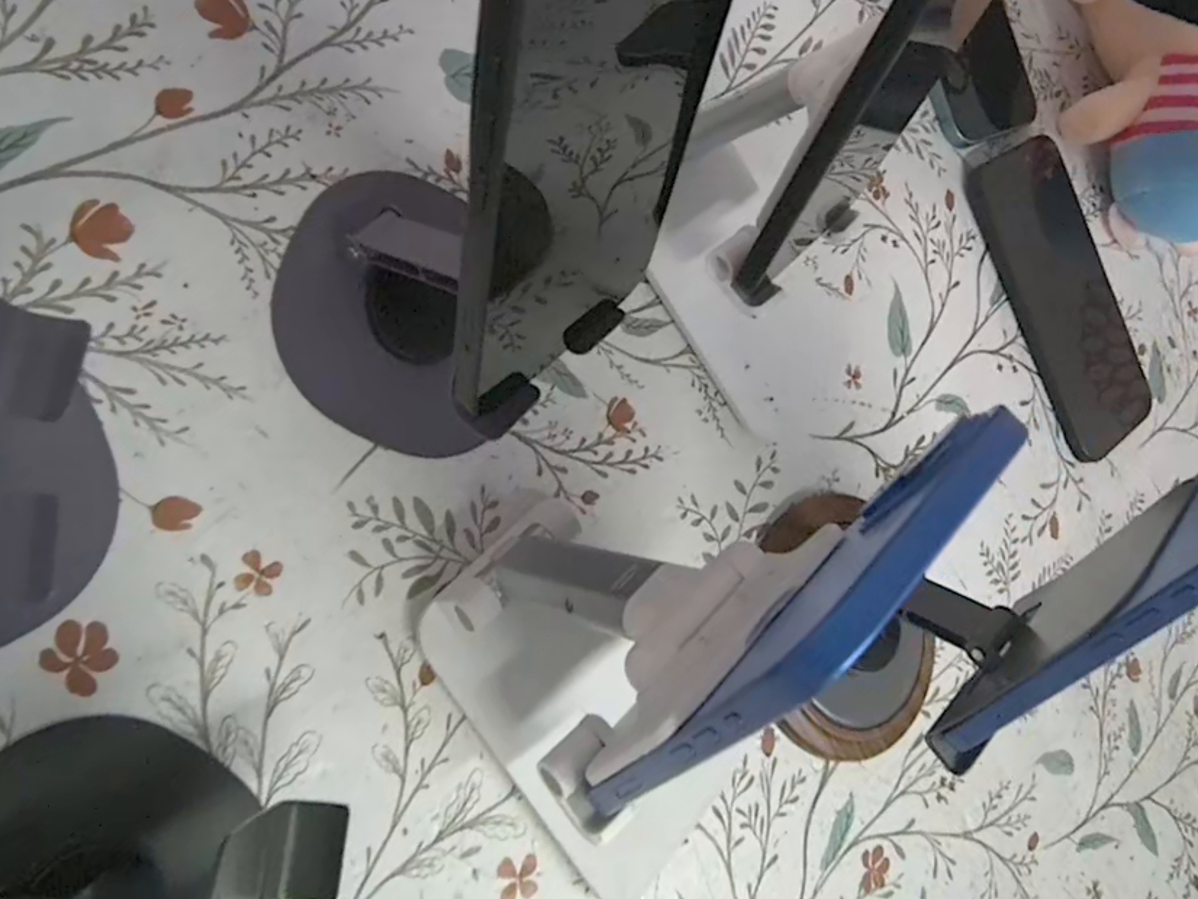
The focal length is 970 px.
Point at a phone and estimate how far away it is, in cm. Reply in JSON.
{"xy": [1021, 195], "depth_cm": 47.3}
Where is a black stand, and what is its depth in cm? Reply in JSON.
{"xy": [93, 877], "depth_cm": 23.0}
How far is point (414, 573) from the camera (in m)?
0.29
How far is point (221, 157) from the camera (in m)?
0.28
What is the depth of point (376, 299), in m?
0.30
